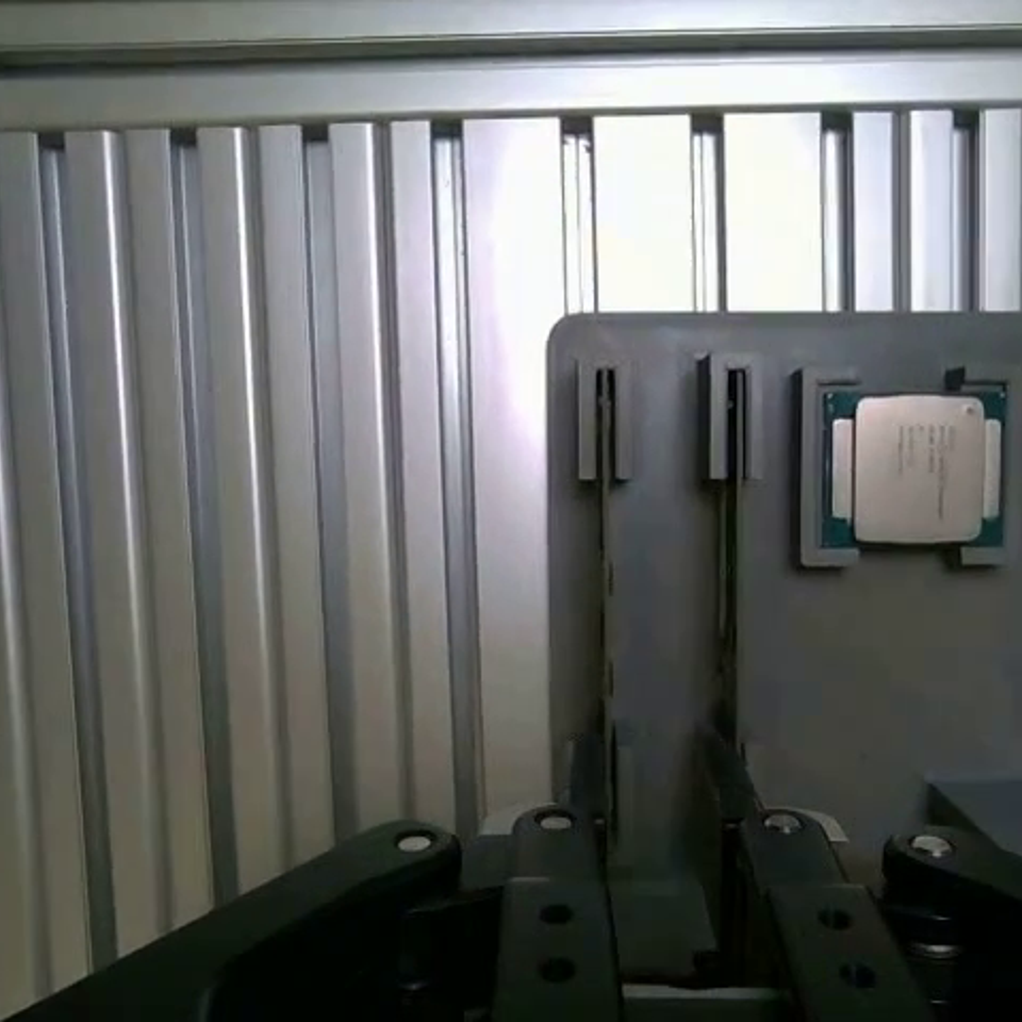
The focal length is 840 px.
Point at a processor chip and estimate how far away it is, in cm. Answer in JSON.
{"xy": [916, 441], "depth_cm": 24.0}
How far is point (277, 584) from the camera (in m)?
0.264
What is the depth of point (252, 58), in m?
0.259
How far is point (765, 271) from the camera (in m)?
0.258
